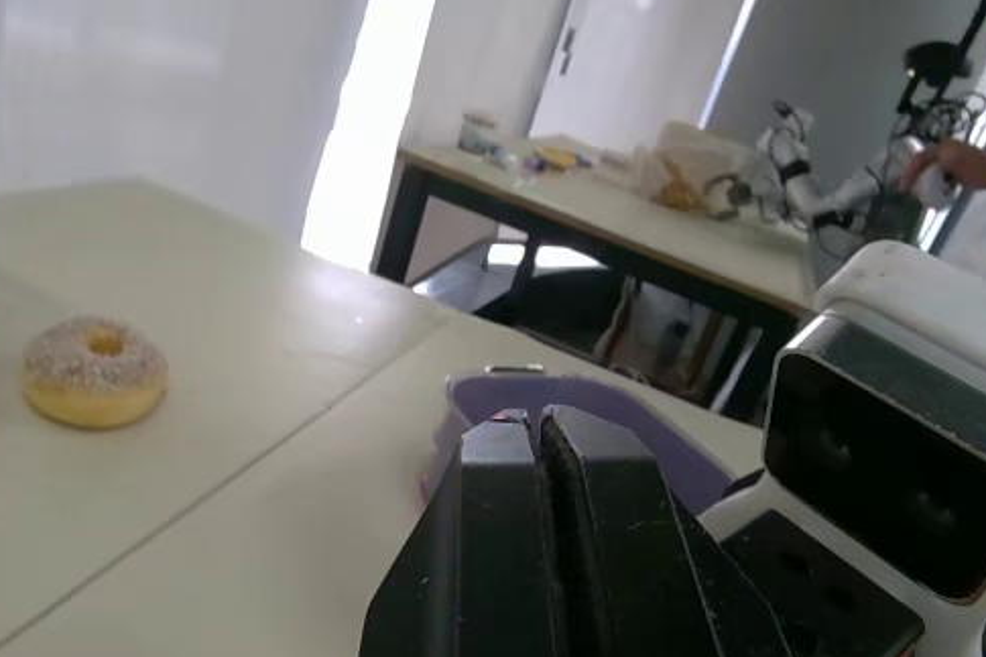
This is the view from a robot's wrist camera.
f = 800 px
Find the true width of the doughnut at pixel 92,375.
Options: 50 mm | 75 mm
75 mm
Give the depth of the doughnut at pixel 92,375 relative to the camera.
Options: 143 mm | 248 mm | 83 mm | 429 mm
429 mm
